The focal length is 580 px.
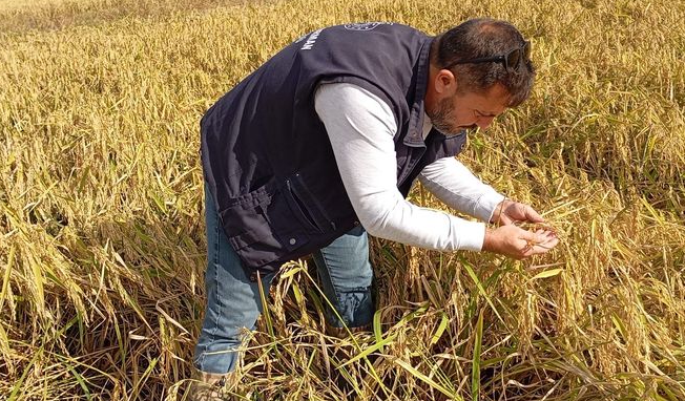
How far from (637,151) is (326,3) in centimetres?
787

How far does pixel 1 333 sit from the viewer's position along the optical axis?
6.91ft

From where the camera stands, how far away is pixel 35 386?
6.88ft

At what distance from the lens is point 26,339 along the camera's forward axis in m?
2.28

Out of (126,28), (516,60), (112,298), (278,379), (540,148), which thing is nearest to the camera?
(516,60)

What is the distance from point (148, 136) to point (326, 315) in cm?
194

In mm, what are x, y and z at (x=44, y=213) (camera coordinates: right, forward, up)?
(-1380, 2788, -61)

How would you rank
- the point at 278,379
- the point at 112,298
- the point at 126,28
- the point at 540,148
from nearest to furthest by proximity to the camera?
the point at 278,379 < the point at 112,298 < the point at 540,148 < the point at 126,28

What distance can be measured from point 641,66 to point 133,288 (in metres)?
3.47

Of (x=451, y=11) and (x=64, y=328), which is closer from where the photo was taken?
(x=64, y=328)

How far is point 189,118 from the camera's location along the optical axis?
3912 millimetres

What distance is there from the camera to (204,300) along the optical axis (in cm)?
224

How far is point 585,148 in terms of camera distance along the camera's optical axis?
2.97 meters

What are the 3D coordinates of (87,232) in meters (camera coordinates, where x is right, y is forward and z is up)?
(-1.10, 2.58, -0.14)

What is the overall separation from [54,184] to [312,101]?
6.32 feet

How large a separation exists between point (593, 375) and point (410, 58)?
1002 millimetres

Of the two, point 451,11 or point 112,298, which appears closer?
point 112,298

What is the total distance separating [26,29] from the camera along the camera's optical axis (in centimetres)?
1384

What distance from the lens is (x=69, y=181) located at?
317 cm

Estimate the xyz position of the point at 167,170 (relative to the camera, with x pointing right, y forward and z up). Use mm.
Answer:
(-915, 3119, 157)

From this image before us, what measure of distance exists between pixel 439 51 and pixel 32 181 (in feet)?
7.84

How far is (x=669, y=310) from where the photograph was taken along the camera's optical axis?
5.48ft
